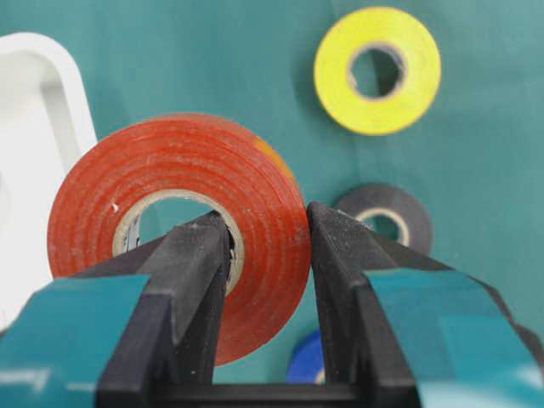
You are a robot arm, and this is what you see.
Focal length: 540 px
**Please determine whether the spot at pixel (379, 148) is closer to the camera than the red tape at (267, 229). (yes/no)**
No.

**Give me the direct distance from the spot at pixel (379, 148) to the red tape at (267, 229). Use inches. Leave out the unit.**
8.8

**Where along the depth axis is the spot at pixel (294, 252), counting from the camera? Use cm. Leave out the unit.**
14.3

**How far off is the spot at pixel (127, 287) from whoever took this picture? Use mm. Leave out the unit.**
88

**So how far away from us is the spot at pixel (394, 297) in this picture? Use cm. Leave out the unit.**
8.5

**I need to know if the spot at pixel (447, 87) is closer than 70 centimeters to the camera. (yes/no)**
Yes.

